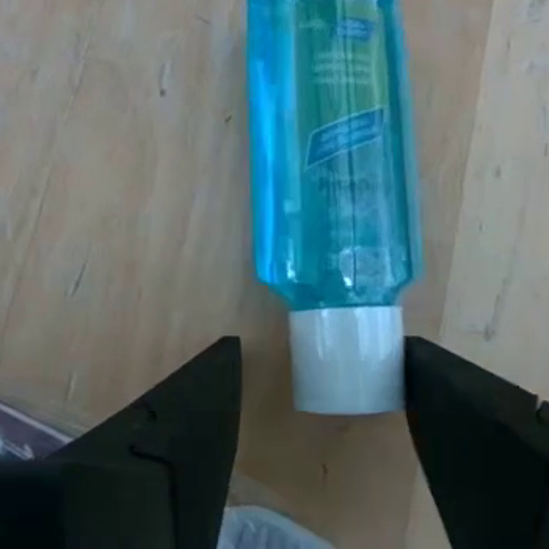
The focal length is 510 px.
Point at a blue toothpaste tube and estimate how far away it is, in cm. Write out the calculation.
Position in the image: (327, 171)
Endpoints: (253, 202), (416, 194)
Apparent size = √((416 − 253)² + (202 − 194)²) = 163 px
Physical size ≈ 3.1 cm
Depth = focal length × physical size / apparent size = 510 × 3.1 / 163 = 9.7 cm
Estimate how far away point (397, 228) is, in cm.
9.4
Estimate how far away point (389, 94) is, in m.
0.10
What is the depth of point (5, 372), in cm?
9.8
